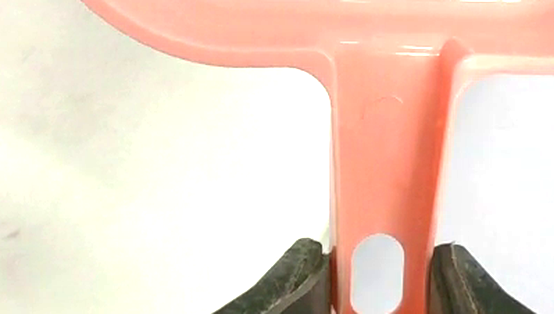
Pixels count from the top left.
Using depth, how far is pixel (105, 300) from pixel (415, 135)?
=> 0.360 m
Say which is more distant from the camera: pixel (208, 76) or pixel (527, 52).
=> pixel (208, 76)
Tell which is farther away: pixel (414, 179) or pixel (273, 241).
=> pixel (273, 241)
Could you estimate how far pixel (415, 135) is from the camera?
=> 0.123 m
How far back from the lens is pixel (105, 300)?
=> 0.436 m
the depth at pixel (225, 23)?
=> 0.129 m
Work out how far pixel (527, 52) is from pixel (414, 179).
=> 0.035 m
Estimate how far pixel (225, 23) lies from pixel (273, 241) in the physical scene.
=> 0.400 m
